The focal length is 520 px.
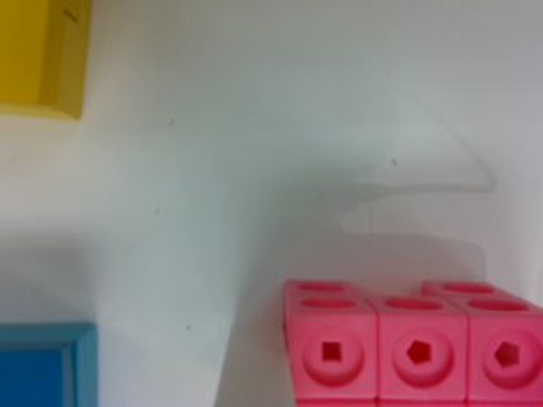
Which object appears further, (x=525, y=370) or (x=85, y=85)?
(x=85, y=85)

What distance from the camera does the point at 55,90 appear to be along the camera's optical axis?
0.400 feet

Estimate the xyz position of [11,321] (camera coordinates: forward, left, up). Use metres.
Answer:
(0.143, 0.071, -0.032)

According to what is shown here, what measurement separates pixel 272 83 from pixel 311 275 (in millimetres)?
55

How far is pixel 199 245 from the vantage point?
145 mm

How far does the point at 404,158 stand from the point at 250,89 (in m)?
0.048

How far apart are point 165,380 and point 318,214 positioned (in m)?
0.063

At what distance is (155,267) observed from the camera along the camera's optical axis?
145 mm

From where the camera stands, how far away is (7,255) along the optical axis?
14.3cm

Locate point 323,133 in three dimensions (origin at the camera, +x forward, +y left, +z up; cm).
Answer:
(14.6, -1.4, 2.0)

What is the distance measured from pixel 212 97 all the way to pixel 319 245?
5.1 cm

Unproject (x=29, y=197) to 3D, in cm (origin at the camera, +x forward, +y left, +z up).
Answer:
(14.3, 6.6, 0.1)

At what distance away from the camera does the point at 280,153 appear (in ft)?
0.479

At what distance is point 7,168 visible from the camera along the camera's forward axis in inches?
5.61

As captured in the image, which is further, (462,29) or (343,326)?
(462,29)

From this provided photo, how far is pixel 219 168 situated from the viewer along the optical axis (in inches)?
5.72

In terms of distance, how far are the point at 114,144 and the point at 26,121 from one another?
24 mm

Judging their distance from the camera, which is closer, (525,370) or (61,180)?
(525,370)

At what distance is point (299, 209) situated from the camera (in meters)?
0.146

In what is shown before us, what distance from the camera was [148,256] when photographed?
0.145m
